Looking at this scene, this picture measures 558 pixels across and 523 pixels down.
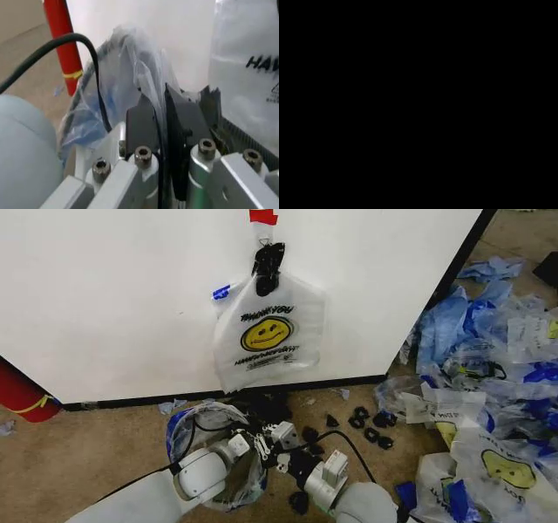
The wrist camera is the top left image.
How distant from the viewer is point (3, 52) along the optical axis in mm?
1639

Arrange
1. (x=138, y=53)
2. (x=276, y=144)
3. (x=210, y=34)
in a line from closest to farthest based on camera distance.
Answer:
1. (x=138, y=53)
2. (x=276, y=144)
3. (x=210, y=34)

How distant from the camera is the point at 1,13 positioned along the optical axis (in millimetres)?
1715

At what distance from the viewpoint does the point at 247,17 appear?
31.0cm

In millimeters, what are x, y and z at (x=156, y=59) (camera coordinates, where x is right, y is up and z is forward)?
(11, 22, 136)

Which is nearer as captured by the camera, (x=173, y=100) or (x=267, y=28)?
(x=173, y=100)

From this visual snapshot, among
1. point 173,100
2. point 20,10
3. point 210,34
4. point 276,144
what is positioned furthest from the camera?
point 20,10

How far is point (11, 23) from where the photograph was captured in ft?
5.887

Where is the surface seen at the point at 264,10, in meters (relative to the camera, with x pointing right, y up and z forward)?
(0.177, 0.101, 0.296)

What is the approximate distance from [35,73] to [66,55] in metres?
0.521

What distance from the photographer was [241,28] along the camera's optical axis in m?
0.318

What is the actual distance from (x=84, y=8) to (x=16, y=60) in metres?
1.035

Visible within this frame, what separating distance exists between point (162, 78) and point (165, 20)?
0.402 meters

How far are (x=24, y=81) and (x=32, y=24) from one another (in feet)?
2.955

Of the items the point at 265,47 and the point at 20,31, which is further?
the point at 20,31

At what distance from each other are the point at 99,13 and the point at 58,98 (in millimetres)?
473

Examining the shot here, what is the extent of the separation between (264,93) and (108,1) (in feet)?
1.503

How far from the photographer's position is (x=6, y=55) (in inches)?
62.06

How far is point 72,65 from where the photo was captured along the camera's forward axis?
89.8 cm

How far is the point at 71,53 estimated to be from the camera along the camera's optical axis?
87.2 centimetres

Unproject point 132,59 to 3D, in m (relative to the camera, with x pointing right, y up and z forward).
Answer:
(-0.005, 0.023, 0.145)

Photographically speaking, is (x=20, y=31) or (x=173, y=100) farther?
(x=20, y=31)

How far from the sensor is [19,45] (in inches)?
66.23
